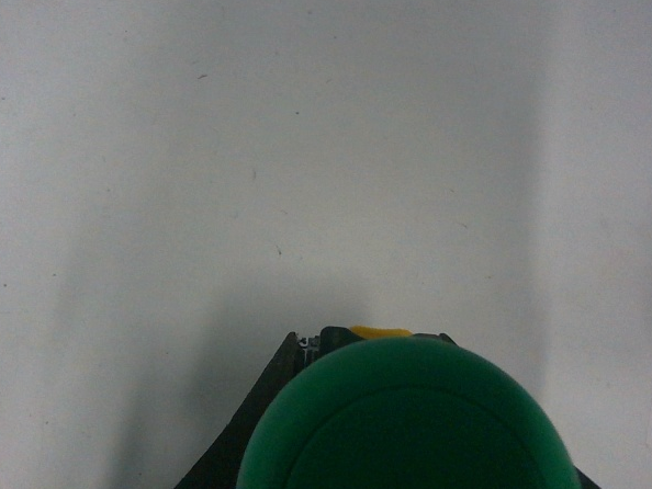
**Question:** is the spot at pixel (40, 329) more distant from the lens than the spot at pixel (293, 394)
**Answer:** yep

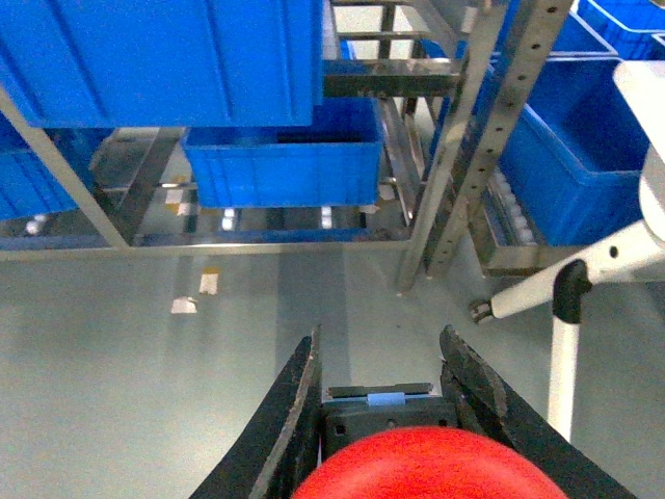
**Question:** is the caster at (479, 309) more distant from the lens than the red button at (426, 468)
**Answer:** yep

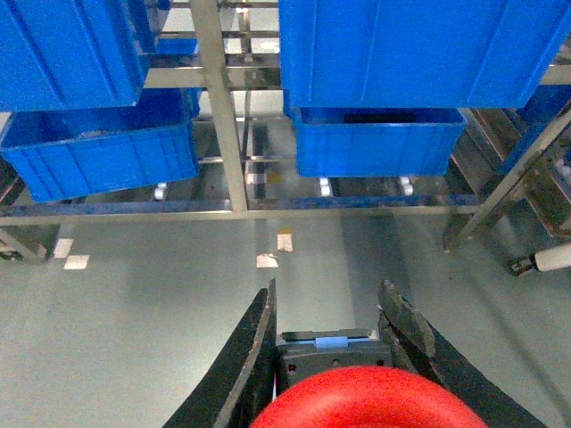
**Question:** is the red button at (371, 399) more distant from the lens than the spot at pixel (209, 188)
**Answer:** nope

